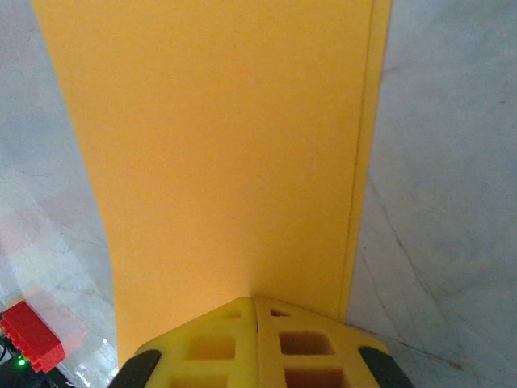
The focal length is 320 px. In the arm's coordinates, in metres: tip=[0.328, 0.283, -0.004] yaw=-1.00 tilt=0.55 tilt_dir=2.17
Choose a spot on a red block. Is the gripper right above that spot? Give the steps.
Red block: pixel (40, 347)
Going straight down, the gripper lands at: (260, 314)
Gap right in the picture ≈ -0.222 m
Gap up in the picture ≈ -0.166 m
Picture right, in the arm's axes = (cos(yaw), sin(yaw)) = (cos(-1.00), sin(-1.00)) = (0.540, -0.841)
Picture up, in the arm's axes = (-sin(yaw), cos(yaw)) = (0.841, 0.540)
Move = gap right · picture right + gap up · picture up = -0.222 · (0.540, -0.841) + (-0.166) · (0.841, 0.540) = (-0.259, 0.097) m
Target = tip + move = (0.328, 0.283) + (-0.259, 0.097) = (0.069, 0.380) m
Length of the move = √((-0.259)² + 0.097²) = 0.277 m
Lined up (within 0.02 m)? 0.277 ≥ 0.02, so no
